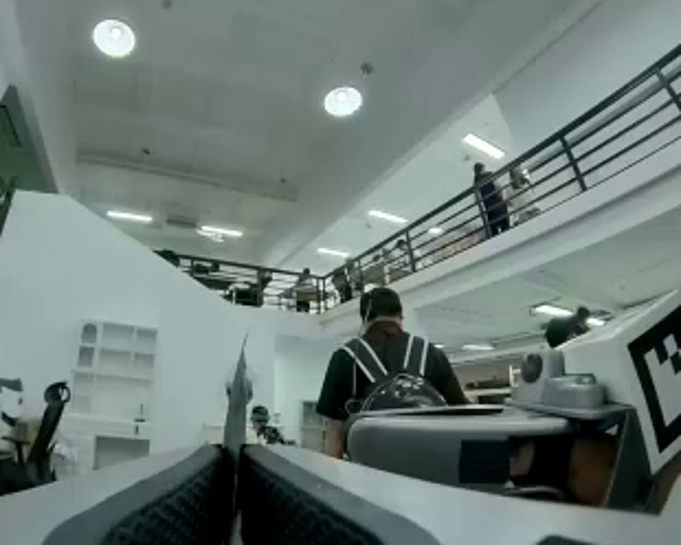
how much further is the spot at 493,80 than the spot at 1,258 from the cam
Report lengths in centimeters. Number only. 179
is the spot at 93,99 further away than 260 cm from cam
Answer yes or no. yes
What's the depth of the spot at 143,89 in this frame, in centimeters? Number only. 477
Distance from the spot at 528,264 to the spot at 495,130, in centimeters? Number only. 406
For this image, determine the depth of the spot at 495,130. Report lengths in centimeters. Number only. 674
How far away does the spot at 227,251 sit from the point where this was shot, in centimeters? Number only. 980
